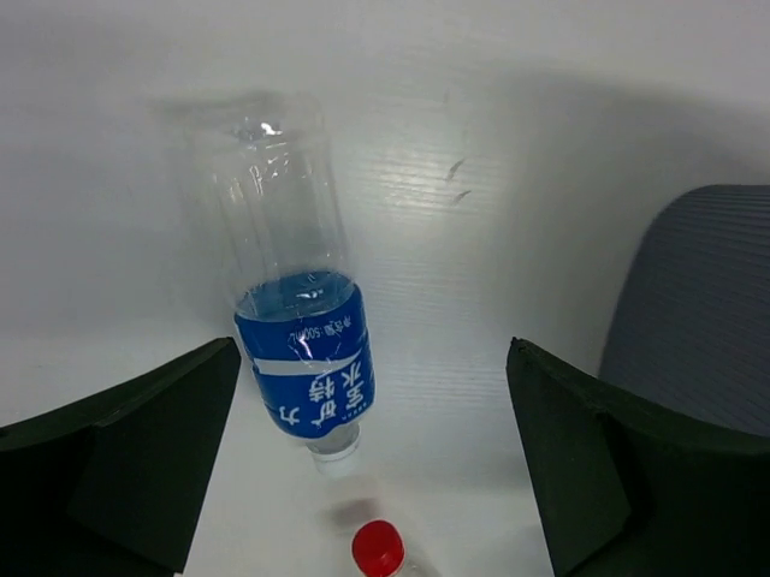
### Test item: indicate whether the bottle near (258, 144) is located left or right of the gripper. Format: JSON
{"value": "left"}

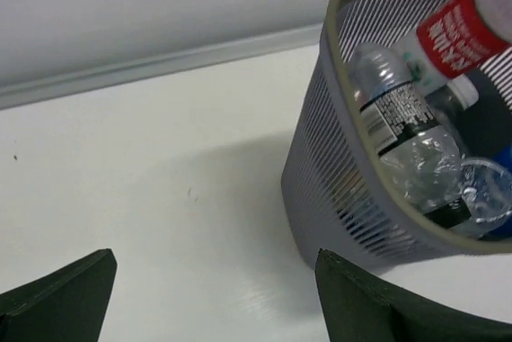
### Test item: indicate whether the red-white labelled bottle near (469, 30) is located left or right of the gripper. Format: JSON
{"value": "right"}

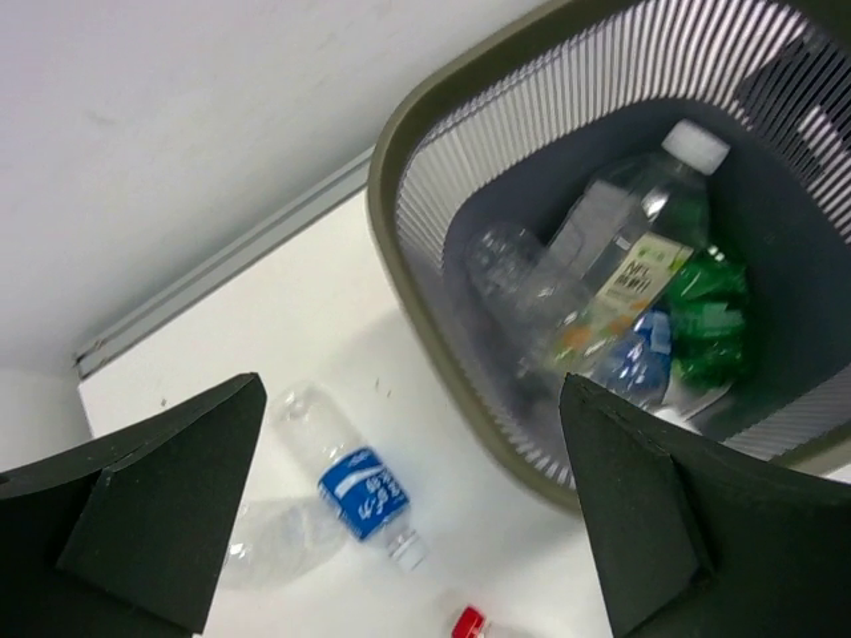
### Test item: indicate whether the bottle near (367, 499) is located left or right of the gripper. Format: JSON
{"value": "left"}

